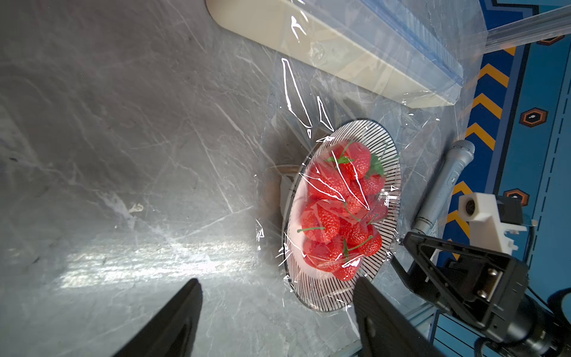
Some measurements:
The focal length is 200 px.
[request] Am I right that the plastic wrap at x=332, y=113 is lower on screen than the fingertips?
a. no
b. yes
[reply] a. no
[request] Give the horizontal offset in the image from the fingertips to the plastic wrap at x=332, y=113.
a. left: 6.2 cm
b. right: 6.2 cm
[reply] b. right: 6.2 cm
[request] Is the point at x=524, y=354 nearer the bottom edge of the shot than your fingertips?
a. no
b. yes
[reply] b. yes
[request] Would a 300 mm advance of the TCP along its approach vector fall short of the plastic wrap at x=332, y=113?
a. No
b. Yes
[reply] a. No
